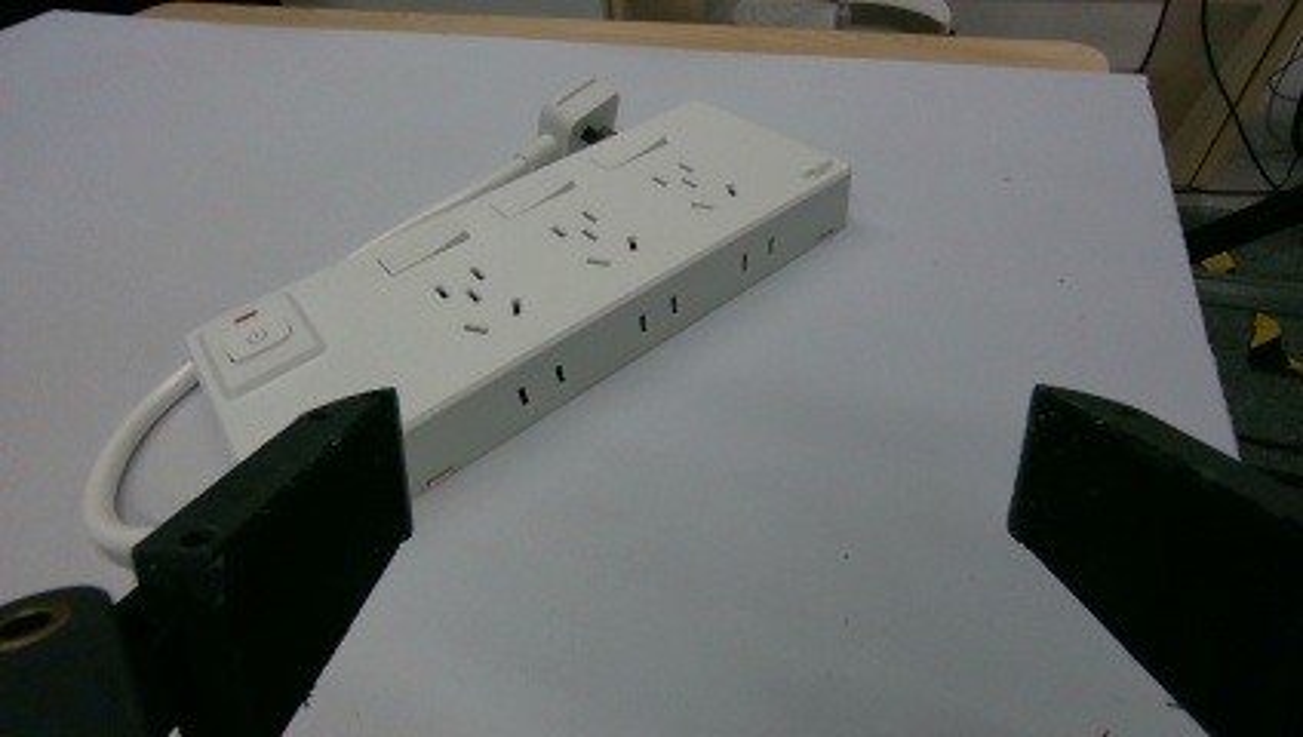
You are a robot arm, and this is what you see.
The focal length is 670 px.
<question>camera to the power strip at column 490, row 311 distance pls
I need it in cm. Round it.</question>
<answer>20 cm</answer>
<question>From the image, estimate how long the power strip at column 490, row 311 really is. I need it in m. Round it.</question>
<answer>0.21 m</answer>
